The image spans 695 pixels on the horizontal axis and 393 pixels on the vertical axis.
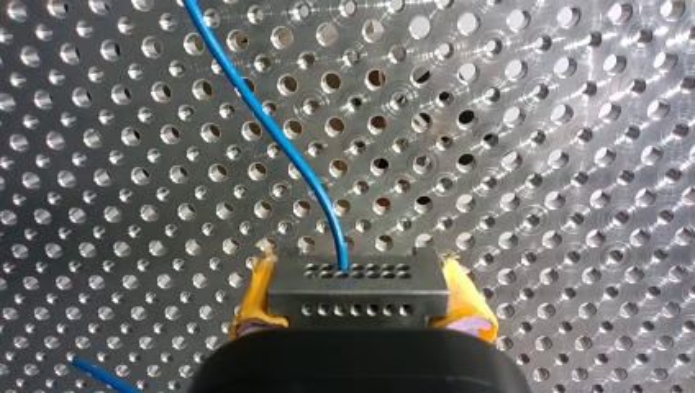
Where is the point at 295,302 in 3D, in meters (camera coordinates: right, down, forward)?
(-0.012, 0.021, 0.112)

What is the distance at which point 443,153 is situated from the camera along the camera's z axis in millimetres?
229

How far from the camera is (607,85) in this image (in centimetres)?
21.1

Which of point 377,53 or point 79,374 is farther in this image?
point 79,374

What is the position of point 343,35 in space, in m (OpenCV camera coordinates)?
(-0.003, -0.076, 0.214)

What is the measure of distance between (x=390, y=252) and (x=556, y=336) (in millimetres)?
98

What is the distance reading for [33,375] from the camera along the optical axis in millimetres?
305

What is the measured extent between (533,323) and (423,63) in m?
0.14

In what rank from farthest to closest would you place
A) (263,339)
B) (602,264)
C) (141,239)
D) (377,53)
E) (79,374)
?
(79,374), (141,239), (602,264), (377,53), (263,339)

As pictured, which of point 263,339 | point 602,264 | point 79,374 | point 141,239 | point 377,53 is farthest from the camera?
point 79,374

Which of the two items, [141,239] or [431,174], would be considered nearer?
[431,174]

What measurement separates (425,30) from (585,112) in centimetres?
7.9

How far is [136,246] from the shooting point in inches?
10.38

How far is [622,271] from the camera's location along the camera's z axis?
24.1 cm

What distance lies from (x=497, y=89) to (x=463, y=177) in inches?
1.67

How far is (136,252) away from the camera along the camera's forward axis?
0.870ft

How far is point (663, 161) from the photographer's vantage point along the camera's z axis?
8.66 inches

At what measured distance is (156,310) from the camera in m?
0.28

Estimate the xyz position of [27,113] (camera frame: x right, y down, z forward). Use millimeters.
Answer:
(-158, -47, 242)

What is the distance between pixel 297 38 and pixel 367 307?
14.6 cm

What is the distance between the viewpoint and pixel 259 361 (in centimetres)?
7.8

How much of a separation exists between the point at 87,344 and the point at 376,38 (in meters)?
0.24

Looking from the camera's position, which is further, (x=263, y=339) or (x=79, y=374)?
(x=79, y=374)
